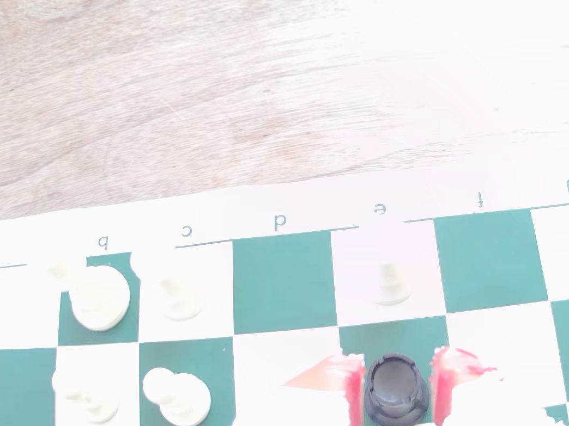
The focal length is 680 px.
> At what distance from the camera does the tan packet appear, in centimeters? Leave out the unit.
Not in the image
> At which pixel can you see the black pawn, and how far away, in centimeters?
Black pawn not visible
> i need the depth for the black rook
[centimeters] Leave out the unit.
18.9
> What's the depth of the point at <501, 146> in this frame, in centimeters? Leave out the unit.
25.5
> Estimate the camera's range to the point at <241, 393>. [centimeters] Leave out the unit.
22.6
